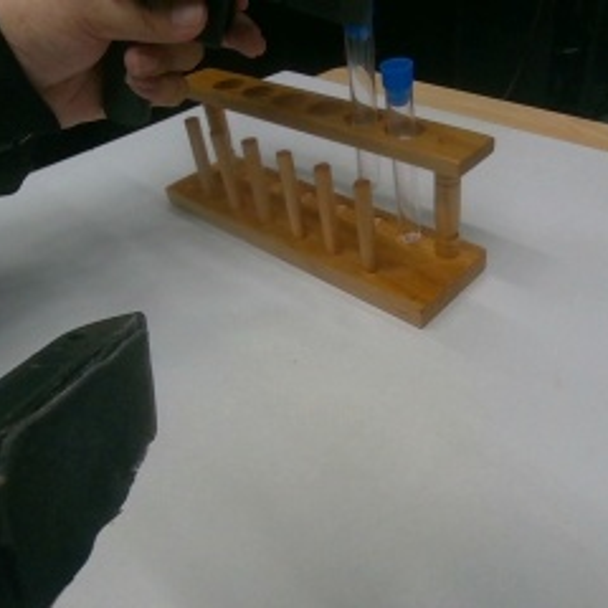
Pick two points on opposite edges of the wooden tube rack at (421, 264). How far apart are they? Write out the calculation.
Real size ≈ 10.2 cm
Opposite edges: (310, 272), (351, 105)
Size in the image = √((351 - 310)² + (272 - 105)²) = 172 px
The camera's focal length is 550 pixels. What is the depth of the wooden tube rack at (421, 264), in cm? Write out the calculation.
Distance from the camera = focal length × real size / size in the image = 550 × 10.2 / 172 = 32.6 cm
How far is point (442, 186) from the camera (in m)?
0.295
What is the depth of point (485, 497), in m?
0.225
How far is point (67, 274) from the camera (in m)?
0.366
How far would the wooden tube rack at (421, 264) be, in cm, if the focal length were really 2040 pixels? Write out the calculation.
Distance from the camera = focal length × real size / size in the image = 2040 × 10.2 / 172 = 121.0 cm
